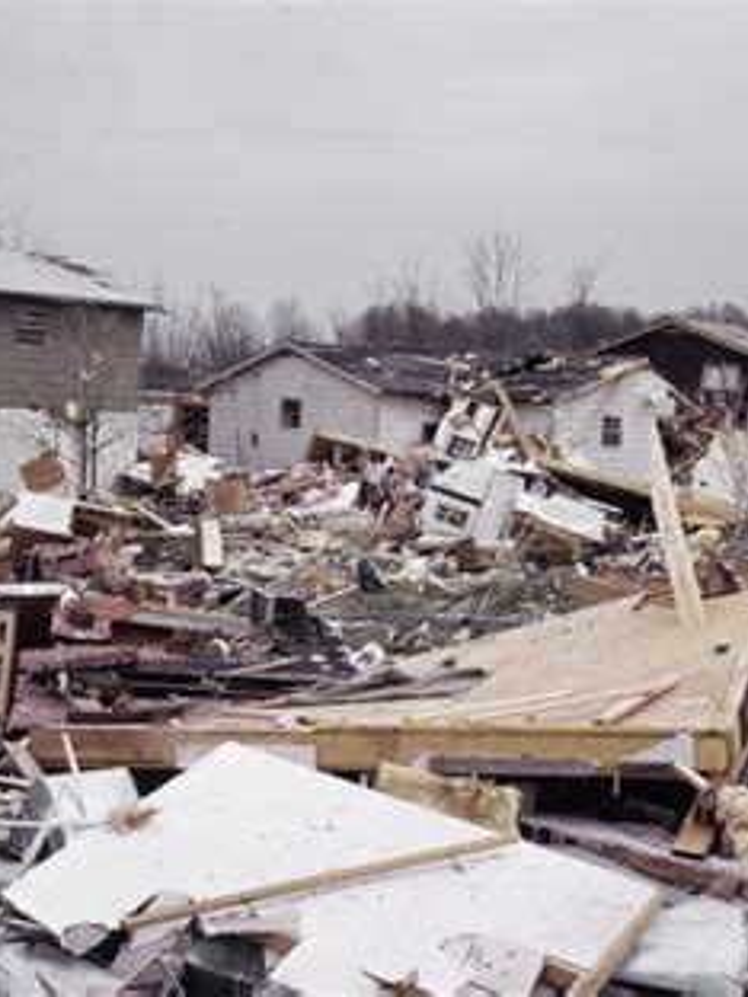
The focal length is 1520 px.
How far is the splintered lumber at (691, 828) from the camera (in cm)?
657.0
